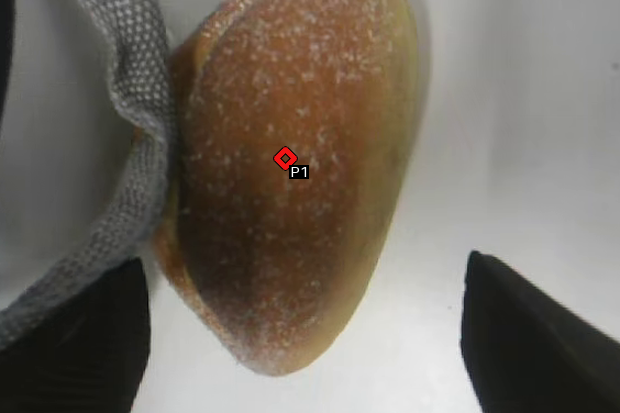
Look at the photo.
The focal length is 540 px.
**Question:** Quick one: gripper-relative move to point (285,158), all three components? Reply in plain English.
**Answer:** Measured from the fingertips in the gripper frame, point (285,158) lies 0.4 cm to the left, 2.7 cm up and 1.5 cm forward.

